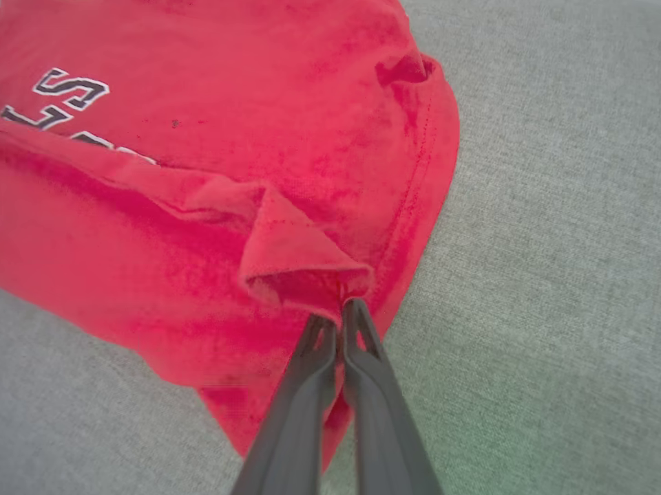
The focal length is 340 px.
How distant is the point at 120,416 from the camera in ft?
0.50

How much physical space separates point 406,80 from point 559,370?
14.1 centimetres

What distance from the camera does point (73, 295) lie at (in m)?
0.16

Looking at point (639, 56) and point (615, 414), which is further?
point (639, 56)

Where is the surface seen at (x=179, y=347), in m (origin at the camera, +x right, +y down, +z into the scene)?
(-0.063, 0.042, 0.142)

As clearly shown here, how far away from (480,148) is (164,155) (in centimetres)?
15.7

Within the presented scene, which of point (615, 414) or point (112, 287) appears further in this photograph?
point (112, 287)

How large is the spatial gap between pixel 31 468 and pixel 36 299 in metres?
0.08

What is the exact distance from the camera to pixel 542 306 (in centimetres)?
13.3

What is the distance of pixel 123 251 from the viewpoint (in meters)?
0.16

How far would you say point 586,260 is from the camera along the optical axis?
0.446 ft

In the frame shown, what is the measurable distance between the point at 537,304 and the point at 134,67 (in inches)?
9.87

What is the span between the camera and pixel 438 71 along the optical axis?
0.16m

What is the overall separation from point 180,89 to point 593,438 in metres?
0.25

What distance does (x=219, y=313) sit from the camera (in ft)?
0.47

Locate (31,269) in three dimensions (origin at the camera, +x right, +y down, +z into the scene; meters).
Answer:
(-0.154, 0.011, 0.173)

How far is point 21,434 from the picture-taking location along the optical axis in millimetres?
161

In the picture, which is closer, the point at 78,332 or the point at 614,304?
the point at 614,304

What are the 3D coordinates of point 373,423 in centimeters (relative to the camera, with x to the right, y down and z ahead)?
(0.8, 3.3, 6.4)

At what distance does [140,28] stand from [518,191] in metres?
0.25

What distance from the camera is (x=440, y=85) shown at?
0.16m
